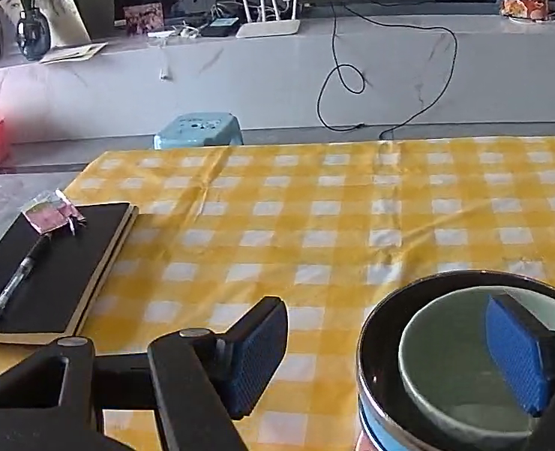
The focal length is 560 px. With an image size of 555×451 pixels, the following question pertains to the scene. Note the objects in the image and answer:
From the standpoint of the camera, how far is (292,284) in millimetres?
477

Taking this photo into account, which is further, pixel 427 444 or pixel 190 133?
pixel 190 133

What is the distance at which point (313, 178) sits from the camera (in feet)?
2.07

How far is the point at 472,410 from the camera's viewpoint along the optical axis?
23.3cm

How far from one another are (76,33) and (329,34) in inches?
37.14

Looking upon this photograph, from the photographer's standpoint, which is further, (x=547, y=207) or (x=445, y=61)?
(x=445, y=61)

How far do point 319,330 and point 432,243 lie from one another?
5.77 inches

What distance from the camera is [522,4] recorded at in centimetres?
158.2

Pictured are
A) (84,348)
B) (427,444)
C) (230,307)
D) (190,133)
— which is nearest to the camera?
(84,348)

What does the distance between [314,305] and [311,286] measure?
2.4 cm

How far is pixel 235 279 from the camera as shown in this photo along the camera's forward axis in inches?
19.34

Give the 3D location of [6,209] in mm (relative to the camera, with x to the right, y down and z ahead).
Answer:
(-835, -31, 1573)

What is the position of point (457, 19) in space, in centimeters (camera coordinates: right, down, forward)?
(55.4, -65.2, 161.7)

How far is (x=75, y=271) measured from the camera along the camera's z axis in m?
0.49

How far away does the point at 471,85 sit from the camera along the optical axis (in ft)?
5.17

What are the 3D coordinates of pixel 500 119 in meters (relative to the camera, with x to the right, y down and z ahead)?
(0.686, -0.325, 1.615)

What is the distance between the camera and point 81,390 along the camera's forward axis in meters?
0.09

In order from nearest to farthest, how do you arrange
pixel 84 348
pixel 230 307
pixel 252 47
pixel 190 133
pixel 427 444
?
pixel 84 348 < pixel 427 444 < pixel 230 307 < pixel 190 133 < pixel 252 47

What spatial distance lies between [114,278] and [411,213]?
0.30 meters

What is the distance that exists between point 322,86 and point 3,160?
3.889 ft

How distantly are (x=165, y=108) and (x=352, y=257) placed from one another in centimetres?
141.4

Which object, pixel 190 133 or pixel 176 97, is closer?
pixel 190 133

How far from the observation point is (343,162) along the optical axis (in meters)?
0.66
